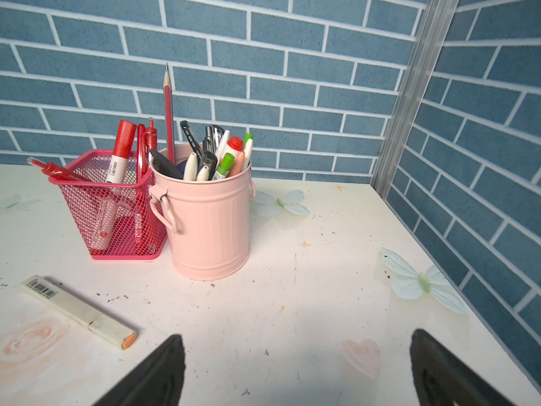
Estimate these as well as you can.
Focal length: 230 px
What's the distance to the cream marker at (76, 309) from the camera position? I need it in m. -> 0.22 m.
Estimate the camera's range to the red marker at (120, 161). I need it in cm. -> 28 cm.
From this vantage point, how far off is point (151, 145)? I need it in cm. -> 28 cm.
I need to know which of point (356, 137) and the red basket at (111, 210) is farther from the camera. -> Point (356, 137).
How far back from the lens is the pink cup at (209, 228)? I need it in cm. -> 23 cm.
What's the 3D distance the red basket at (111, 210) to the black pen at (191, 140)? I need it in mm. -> 107 mm.
